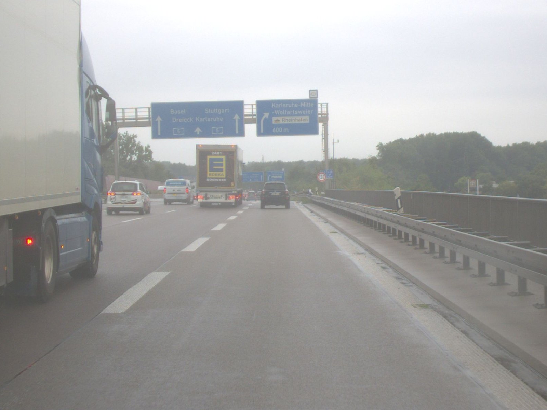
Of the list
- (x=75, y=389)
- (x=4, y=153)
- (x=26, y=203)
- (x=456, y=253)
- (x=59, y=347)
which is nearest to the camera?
(x=75, y=389)

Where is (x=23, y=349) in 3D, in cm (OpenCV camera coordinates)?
(-215, 123, 1009)

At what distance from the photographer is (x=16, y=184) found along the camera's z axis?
11.9 m

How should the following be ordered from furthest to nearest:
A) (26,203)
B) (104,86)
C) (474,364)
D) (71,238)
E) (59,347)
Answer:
(104,86) > (71,238) > (26,203) > (59,347) > (474,364)

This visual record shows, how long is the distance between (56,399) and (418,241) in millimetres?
17001

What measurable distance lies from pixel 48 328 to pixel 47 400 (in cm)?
382

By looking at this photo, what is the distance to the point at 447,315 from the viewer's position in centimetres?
1233

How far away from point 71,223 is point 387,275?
4.87 meters

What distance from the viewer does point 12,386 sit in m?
8.14

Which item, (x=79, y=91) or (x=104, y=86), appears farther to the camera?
(x=104, y=86)

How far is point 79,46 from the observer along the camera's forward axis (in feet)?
51.2

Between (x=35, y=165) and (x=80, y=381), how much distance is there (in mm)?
4777

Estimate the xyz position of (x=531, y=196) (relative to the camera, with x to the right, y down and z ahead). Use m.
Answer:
(3.91, -0.13, 17.70)

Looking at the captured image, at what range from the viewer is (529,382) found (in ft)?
27.3

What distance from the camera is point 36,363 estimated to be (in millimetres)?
9190

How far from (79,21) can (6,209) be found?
18.3 feet

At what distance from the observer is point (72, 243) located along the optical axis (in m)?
15.3

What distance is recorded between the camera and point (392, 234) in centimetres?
2733

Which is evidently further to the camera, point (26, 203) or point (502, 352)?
point (26, 203)

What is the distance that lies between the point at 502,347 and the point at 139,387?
11.3 ft

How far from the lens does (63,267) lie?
1468 centimetres

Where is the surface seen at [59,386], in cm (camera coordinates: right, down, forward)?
(-151, 127, 828)

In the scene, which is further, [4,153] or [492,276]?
[492,276]
